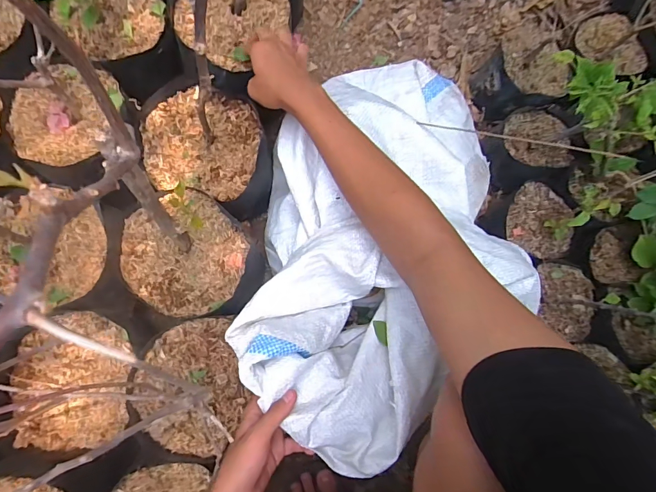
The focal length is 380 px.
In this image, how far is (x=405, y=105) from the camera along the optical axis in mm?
539

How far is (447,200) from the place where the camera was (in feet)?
1.550

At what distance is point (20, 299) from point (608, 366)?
75.6cm

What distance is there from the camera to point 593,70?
470 mm

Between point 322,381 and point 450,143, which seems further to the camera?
point 450,143

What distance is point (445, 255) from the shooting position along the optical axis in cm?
30.4

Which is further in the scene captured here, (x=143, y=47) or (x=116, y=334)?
(x=143, y=47)

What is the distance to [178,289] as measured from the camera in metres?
0.440

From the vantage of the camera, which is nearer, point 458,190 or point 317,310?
point 317,310

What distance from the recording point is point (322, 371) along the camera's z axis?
1.248 ft

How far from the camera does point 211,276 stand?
0.442 m

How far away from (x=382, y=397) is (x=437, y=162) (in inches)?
10.86

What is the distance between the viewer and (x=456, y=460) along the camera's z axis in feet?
0.877

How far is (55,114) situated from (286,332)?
404 mm

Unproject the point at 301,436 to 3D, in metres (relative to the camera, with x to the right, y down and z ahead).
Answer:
(-0.026, 0.182, 0.353)

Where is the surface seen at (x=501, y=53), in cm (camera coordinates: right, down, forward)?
(28.8, -32.1, 67.7)

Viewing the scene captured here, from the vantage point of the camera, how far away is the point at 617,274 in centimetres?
59.3

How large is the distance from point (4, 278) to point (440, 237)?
18.92 inches

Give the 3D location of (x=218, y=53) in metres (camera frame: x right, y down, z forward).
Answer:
(-0.147, -0.256, 0.514)

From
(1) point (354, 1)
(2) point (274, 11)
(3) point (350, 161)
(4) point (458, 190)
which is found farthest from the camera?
(1) point (354, 1)

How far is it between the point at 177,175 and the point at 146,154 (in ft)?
0.153

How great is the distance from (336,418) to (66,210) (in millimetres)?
406

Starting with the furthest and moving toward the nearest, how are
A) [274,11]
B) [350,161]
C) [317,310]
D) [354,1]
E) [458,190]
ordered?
[354,1] > [274,11] > [458,190] > [317,310] > [350,161]
